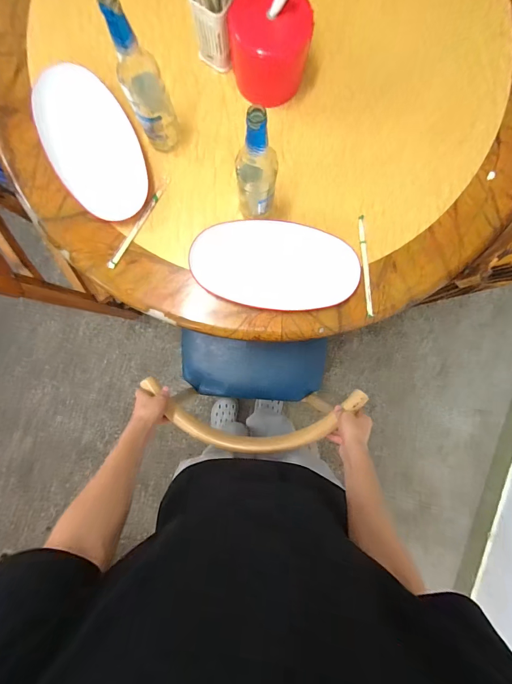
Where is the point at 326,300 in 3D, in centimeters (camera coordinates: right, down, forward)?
(14.9, -8.7, 70.6)

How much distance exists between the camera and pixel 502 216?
0.727 metres

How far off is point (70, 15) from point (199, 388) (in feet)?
3.060

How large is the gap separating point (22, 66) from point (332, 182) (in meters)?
0.698

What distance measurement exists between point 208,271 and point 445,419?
131.5 cm

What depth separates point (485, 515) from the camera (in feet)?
4.655

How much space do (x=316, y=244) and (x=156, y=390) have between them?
1.527 ft

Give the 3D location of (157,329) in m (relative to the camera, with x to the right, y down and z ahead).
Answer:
(-0.437, -0.054, 1.487)

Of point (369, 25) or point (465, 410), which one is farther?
point (465, 410)

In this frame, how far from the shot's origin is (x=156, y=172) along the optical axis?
71.5 centimetres

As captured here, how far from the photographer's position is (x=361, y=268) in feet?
2.321

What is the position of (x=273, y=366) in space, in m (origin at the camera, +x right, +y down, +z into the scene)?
(0.057, 0.079, 1.101)

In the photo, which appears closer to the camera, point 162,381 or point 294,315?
point 294,315

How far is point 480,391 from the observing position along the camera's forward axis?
58.82 inches

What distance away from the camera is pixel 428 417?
1.479 meters

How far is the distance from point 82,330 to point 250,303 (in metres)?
1.070

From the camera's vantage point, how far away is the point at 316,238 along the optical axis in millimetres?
707

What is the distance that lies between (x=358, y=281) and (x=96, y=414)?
1.301 meters

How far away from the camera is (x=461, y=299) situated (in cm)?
147.2

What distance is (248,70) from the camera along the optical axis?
0.667 m

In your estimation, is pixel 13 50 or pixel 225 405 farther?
pixel 225 405
